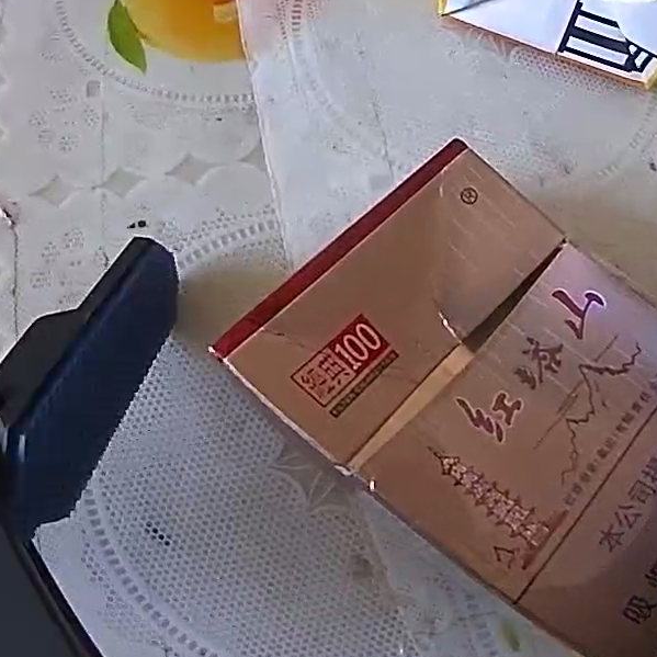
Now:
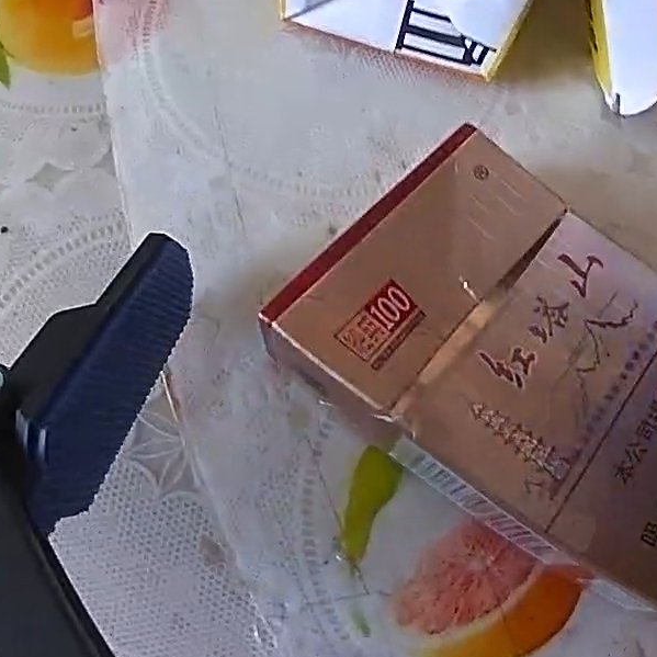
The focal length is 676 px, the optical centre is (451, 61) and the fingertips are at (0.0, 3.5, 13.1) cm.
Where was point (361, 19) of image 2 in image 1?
[526, 18]
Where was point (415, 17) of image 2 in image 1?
[581, 19]
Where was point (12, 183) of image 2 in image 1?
[149, 175]
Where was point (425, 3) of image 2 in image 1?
[593, 7]
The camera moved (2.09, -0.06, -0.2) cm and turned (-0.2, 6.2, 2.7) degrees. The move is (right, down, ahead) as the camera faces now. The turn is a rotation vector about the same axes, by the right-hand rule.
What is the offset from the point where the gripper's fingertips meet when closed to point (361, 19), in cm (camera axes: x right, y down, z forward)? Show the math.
Match in image 1: (526, 18)
Lens distortion: small
Without the rotation = (526, 18) rotated by (0.2, -6.2, -2.7) degrees = (450, 14)
Shift in x = 450 - 361 = 89 px
Pixels from centre = 450 - 451 = -1 px
Depth = (focal length * move right - pixels from centre * move ahead) / shift = (676 * 2.09 - (-1) * (-0.2)) / 89 = (1412.84 - 0.2) / 89 = 1412.64 / 89 = 15.9 cm
Right of the camera = (x - centre x) * depth / focal length = (361 - 451) * 15.9 / 676 = -2.1 cm
Down from the camera = (y - centre y) * depth / focal length = (19 - 61) * 15.9 / 676 = -1.0 cm
Offset = (right, down, depth) - fingertips = (-2.1, -1.0, 15.9) - (0.0, 3.5, 13.1) = (-2.1, -4.5, 2.8) cm
Between the fingers? no
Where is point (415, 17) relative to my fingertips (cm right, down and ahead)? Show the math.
Match in image 1: (581, 19)
Lens distortion: small
Without the rotation = (581, 19) rotated by (0.2, -6.2, -2.7) degrees = (504, 13)
Shift in x = 504 - 415 = 89 px
Pixels from centre = 504 - 451 = 53 px
Depth = (focal length * move right - pixels from centre * move ahead) / shift = (676 * 2.09 - 53 * (-0.2)) / 89 = (1412.84 - (-10.6)) / 89 = 1423.44 / 89 = 16.0 cm
Right of the camera = (x - centre x) * depth / focal length = (415 - 451) * 16.0 / 676 = -0.9 cm
Down from the camera = (y - centre y) * depth / focal length = (17 - 61) * 16.0 / 676 = -1.0 cm
Offset = (right, down, depth) - fingertips = (-0.9, -1.0, 16.0) - (0.0, 3.5, 13.1) = (-0.9, -4.5, 2.9) cm
Between the fingers? no
